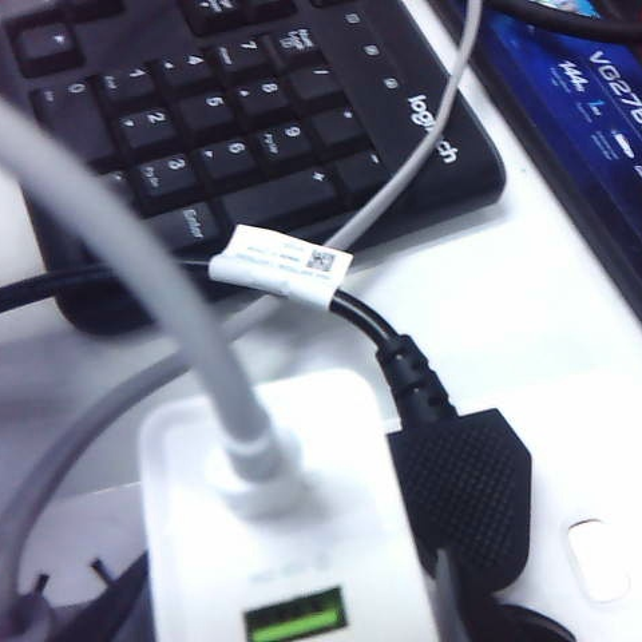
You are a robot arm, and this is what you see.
1. Robot, how far are your fingertips from the green port at pixel (314, 614)?
Roughly 18 millimetres.
2. Euclidean distance, fingertips → the white charger at pixel (323, 567)?
Roughly 16 millimetres.
